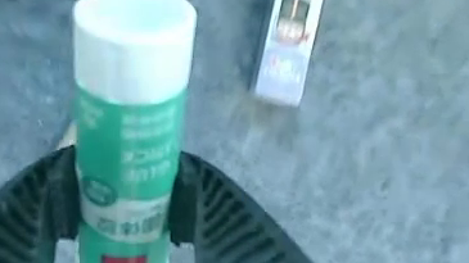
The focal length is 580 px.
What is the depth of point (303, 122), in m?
0.212
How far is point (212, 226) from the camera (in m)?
0.103
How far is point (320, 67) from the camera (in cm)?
21.4
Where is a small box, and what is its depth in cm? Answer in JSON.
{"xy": [288, 35], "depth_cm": 20.0}
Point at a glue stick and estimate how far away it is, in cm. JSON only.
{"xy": [134, 154], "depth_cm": 11.0}
